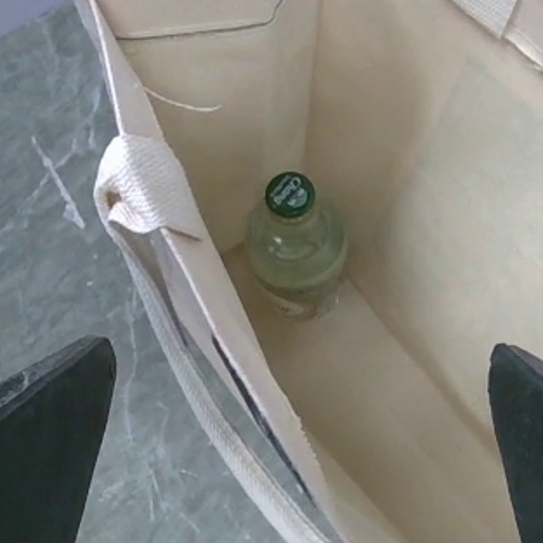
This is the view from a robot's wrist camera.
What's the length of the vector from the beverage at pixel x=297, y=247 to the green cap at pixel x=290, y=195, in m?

That's roughly 0.039 m.

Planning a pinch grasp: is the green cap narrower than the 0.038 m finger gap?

Yes.

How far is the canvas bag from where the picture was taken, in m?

Its depth is about 0.326 m.

